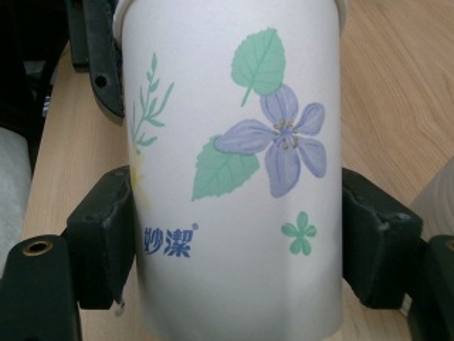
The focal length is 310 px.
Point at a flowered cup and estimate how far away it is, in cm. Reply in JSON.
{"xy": [231, 66], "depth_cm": 6.6}
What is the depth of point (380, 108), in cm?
24.5
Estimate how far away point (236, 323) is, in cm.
6.7
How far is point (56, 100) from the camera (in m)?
0.306
